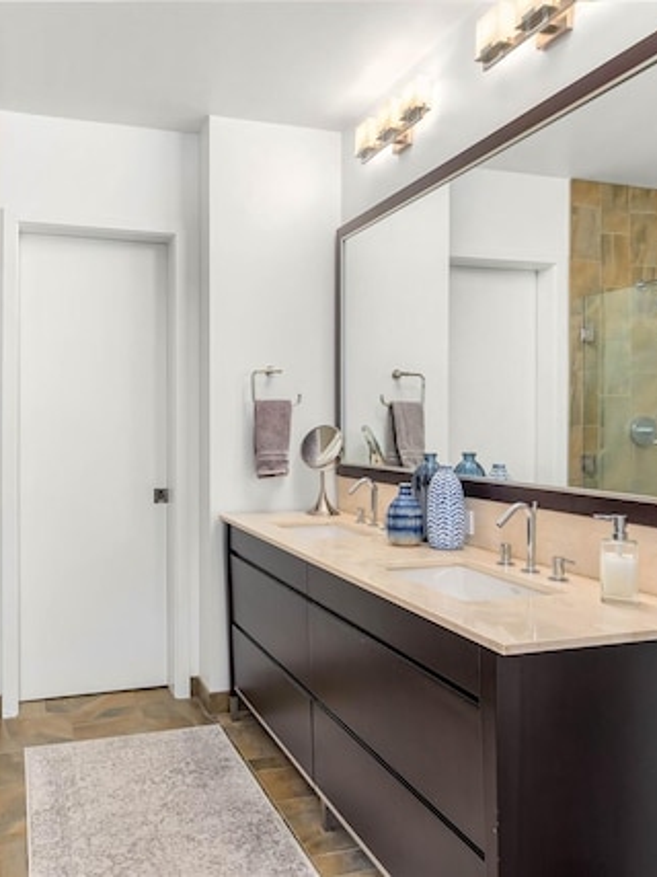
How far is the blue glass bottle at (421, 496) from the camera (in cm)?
238.4
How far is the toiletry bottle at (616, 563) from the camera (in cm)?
156.3
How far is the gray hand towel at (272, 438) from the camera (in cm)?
304.5
